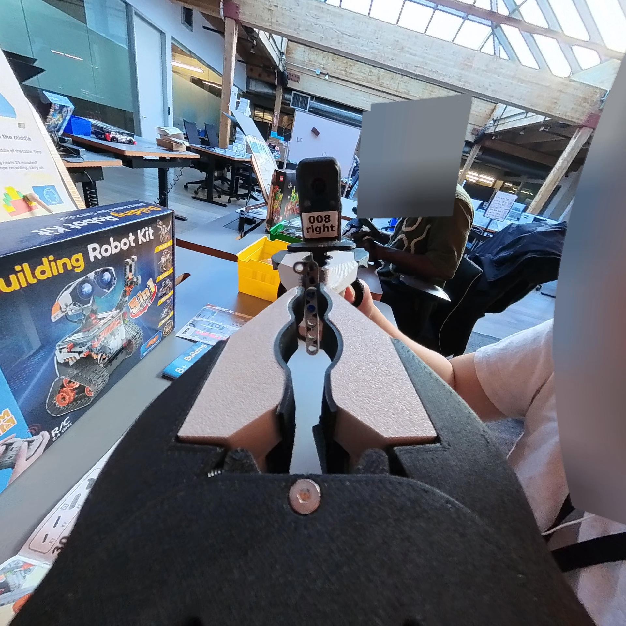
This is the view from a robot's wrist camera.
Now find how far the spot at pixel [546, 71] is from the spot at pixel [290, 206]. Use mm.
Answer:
Approximately 6432 mm.
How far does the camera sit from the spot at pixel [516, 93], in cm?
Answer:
The camera is 470.4 cm from the spot at pixel [516, 93].
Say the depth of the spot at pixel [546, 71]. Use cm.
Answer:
Roughly 455.4 cm.
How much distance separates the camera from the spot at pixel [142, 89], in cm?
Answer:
Around 494.6 cm.
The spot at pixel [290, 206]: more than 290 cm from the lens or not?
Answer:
no
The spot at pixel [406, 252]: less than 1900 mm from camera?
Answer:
yes
